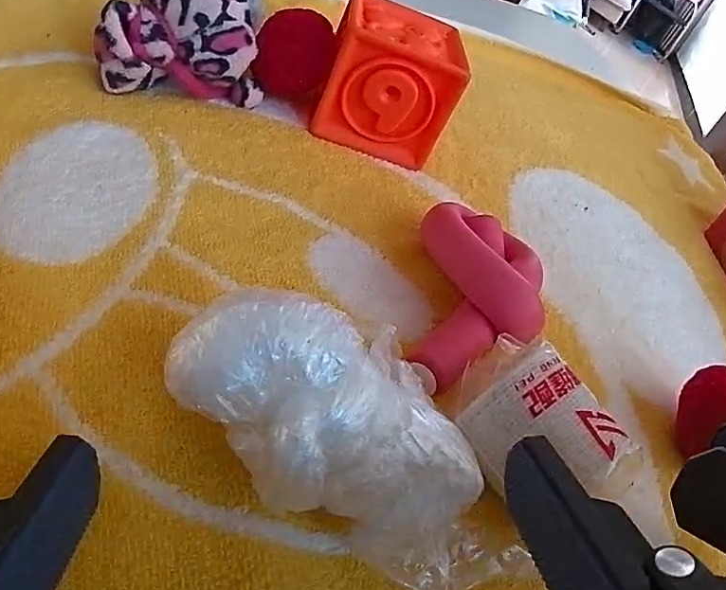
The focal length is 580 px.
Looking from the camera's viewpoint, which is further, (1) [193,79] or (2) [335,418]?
(1) [193,79]

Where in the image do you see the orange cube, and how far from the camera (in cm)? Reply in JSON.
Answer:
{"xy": [388, 85], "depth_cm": 22.2}

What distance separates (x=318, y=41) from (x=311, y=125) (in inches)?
1.42

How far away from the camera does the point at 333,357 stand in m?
0.119

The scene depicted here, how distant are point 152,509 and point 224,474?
2.0cm

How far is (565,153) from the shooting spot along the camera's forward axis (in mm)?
326

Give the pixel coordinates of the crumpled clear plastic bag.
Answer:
[321, 421]

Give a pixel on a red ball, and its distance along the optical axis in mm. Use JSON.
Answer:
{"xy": [293, 52], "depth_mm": 223}

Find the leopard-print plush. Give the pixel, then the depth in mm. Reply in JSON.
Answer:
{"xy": [179, 33], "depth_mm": 197}

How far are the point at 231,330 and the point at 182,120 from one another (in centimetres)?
13.3

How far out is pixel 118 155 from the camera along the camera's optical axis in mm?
187

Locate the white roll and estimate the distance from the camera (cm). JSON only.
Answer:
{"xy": [549, 412], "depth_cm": 13.9}

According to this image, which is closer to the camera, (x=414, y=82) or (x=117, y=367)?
(x=117, y=367)

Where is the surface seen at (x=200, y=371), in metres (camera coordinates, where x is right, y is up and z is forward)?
(-0.032, -0.015, 0.112)

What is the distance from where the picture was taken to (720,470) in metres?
0.101

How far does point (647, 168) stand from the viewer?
0.373 meters

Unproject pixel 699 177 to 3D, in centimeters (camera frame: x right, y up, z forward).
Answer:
(28.1, 9.4, 41.8)

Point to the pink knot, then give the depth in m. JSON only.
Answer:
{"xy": [482, 279], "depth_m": 0.177}

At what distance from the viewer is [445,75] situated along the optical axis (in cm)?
22.0

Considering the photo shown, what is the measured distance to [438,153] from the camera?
268mm

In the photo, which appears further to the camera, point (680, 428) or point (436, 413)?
point (680, 428)

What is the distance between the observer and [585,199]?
29.8cm
